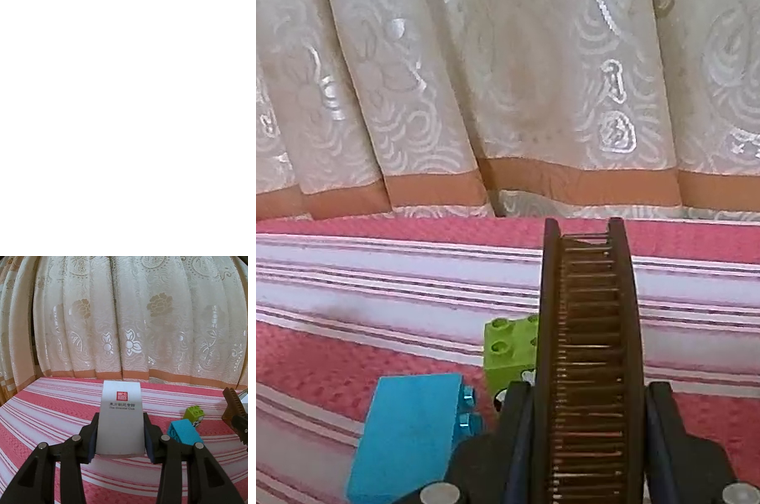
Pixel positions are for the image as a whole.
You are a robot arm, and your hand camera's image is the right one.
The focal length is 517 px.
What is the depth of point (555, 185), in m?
0.400
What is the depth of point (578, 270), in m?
0.136
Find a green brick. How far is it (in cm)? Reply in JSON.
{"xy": [512, 349], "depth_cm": 20.5}
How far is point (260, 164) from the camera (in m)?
0.427
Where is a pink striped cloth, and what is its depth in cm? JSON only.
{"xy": [704, 290], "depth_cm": 29.9}
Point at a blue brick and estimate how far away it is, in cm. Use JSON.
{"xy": [407, 437], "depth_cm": 17.7}
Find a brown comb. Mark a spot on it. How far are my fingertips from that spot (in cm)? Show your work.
Where the fingertips would meet: at (588, 405), depth ~ 12.9 cm
Brown comb: at (587, 391), depth ~ 11.4 cm
Ahead = object depth - fingertip depth = 11.4 - 12.9 = -1.5 cm
Right of the fingertips ~ 0.0 cm
Down from the fingertips ~ -0.8 cm
Distance = sqrt(ahead**2 + right**2 + down**2) = sqrt((-1.5)**2 + 0.0**2 + (-0.8)**2) = 1.7 cm
